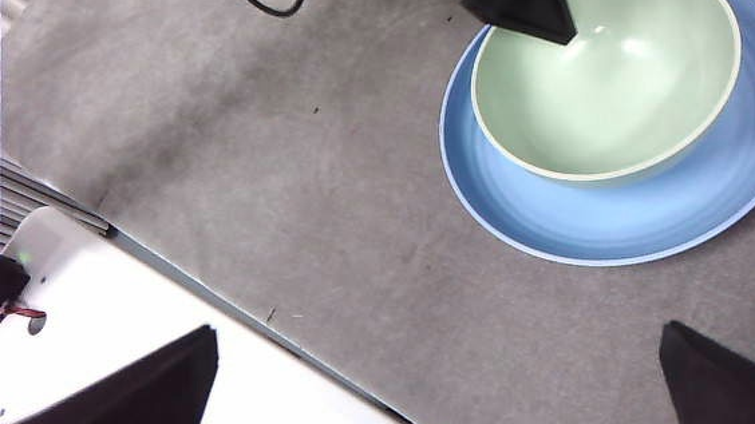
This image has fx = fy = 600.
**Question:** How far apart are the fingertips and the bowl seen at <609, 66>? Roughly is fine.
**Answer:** approx. 296 mm

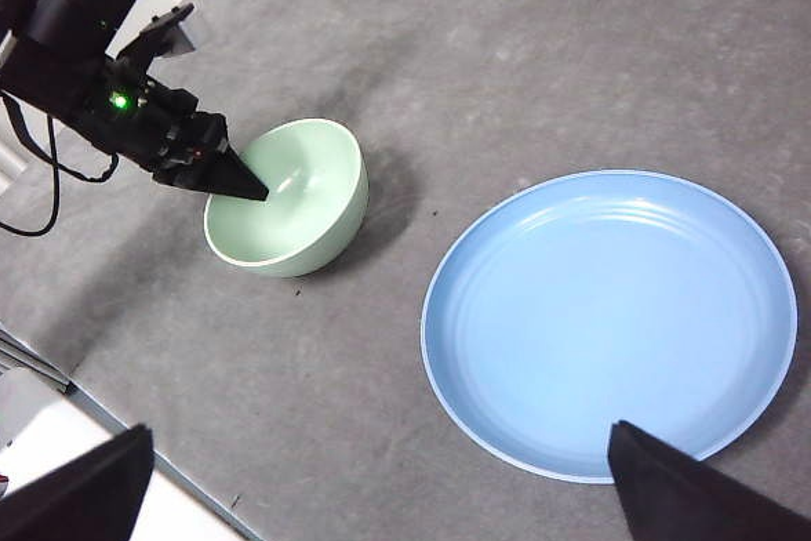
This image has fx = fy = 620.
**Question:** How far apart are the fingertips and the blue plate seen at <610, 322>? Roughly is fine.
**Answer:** approx. 280 mm

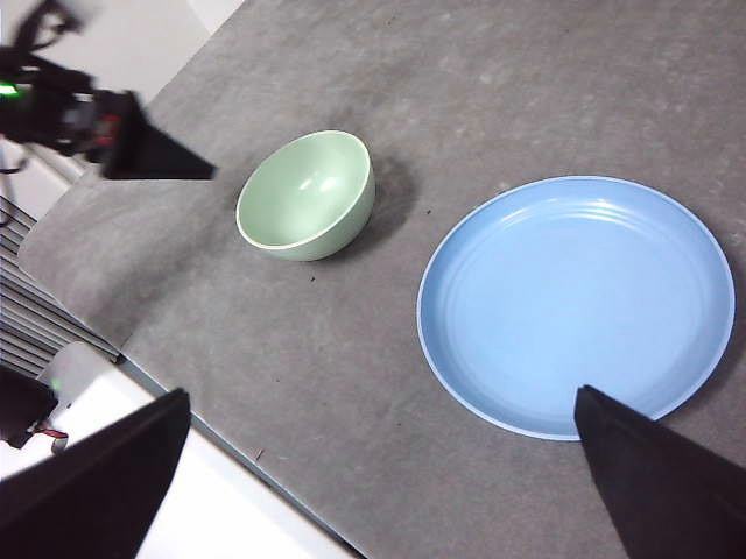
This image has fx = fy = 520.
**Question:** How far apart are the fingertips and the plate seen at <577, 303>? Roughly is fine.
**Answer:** approx. 281 mm

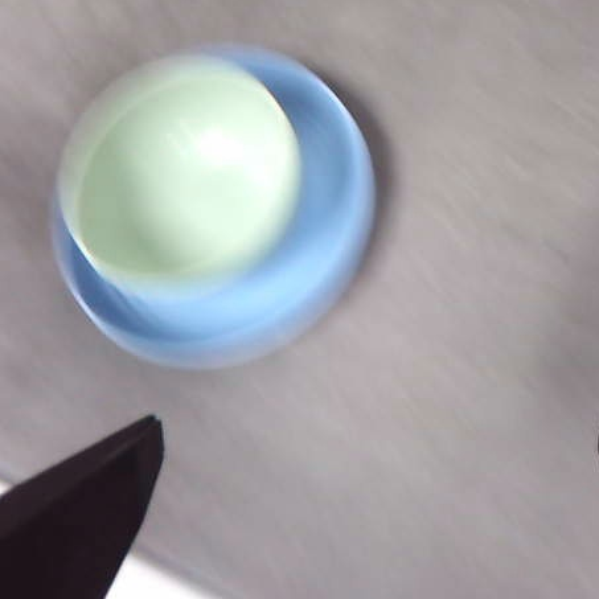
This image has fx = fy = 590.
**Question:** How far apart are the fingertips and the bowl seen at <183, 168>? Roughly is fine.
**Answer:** approx. 319 mm

